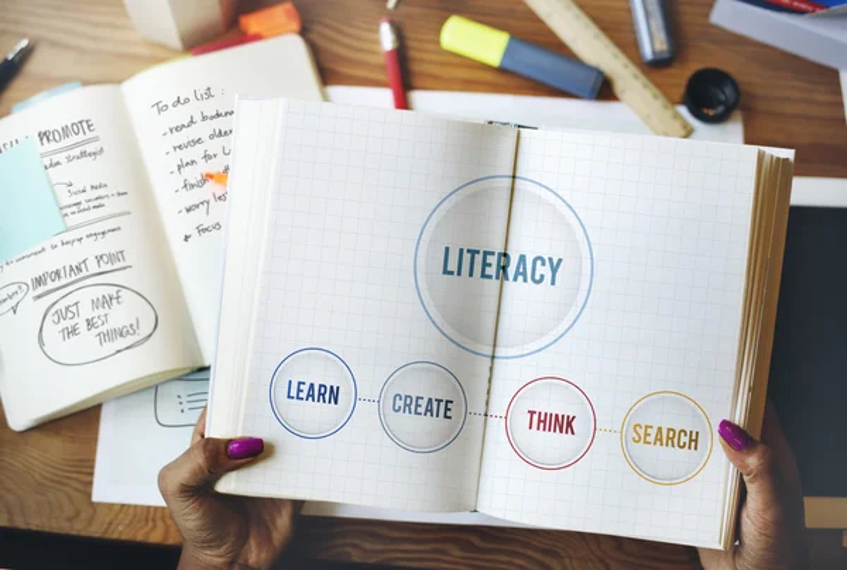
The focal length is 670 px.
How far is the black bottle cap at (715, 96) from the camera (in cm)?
68.3
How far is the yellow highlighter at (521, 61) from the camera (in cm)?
68.3
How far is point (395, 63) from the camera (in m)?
0.689
